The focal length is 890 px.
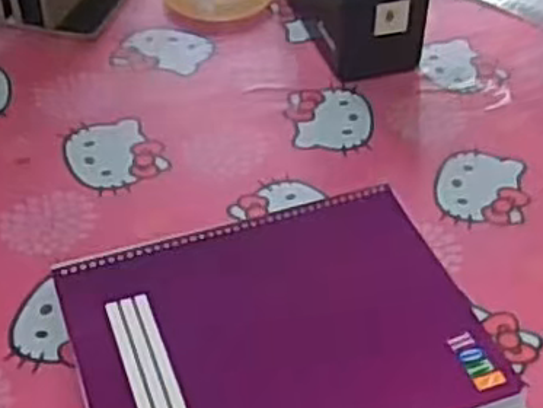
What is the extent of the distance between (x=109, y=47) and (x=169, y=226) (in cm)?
24.3

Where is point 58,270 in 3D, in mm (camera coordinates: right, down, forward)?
(-143, 45, 612)

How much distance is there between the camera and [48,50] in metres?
0.814

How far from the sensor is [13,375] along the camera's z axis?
1.831ft

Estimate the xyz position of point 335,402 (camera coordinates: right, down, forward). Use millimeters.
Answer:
(39, 120, 536)

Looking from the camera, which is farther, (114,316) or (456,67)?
(456,67)

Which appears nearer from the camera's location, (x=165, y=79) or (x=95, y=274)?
(x=95, y=274)

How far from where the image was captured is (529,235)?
65.1 centimetres

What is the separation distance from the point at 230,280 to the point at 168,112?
20.7cm

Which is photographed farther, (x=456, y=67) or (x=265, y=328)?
(x=456, y=67)

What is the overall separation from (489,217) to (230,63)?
278mm

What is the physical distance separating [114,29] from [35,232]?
0.882 feet

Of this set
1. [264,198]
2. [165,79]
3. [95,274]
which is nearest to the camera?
[95,274]

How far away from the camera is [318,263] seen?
2.009ft

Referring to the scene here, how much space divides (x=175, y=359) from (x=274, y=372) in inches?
2.42

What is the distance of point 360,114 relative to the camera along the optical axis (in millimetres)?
751

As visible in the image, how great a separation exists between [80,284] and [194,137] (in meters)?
0.181

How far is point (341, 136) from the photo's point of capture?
0.733 meters

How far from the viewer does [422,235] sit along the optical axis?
651 mm

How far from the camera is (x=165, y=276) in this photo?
0.599 m

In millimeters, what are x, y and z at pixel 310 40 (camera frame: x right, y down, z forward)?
(37, -152, 831)

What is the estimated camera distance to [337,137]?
732 mm

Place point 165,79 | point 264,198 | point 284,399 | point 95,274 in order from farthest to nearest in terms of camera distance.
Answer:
point 165,79 → point 264,198 → point 95,274 → point 284,399
